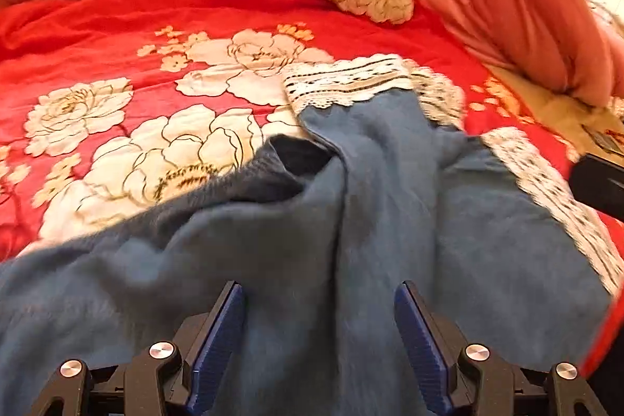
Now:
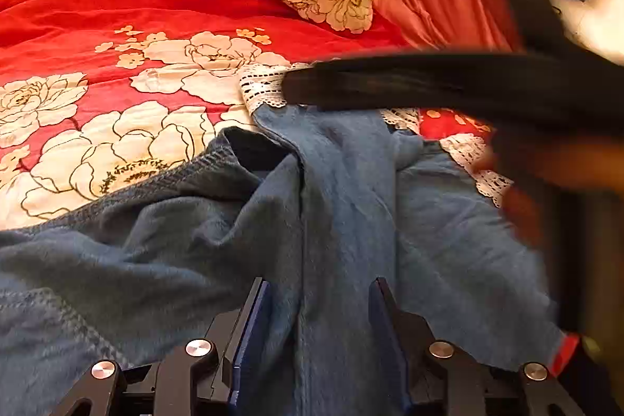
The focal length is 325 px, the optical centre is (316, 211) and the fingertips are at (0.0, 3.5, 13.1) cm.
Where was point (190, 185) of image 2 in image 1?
[239, 192]
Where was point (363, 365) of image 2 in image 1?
[398, 363]
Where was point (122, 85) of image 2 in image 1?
[167, 89]
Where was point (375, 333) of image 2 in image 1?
[402, 334]
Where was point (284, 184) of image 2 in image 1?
[327, 187]
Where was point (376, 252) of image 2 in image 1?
[414, 253]
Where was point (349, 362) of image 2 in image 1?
[384, 360]
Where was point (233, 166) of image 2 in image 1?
[279, 172]
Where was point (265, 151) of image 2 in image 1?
[311, 154]
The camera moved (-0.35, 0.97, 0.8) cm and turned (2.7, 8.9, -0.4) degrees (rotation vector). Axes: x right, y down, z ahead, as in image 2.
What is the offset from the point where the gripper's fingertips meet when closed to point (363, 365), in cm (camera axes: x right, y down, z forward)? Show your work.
In image 1: (398, 363)
Lens distortion: too large to triangulate
Depth by eye: about 11.2 cm
Right of the camera: about 1.8 cm
Down from the camera: about 5.8 cm
From the fingertips = (right, down, depth) - fingertips = (1.8, 5.8, 11.2) - (0.0, 3.5, 13.1) = (1.8, 2.3, -1.9) cm
Between the fingers? maybe
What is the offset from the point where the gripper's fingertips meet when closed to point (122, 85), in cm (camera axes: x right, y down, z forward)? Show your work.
In image 1: (167, 89)
Lens distortion: too large to triangulate
Depth by eye: about 22.3 cm
Right of the camera: about -16.4 cm
Down from the camera: about -10.6 cm
From the fingertips = (right, down, depth) - fingertips = (-16.4, -10.6, 22.3) - (0.0, 3.5, 13.1) = (-16.4, -14.1, 9.2) cm
Between the fingers? no
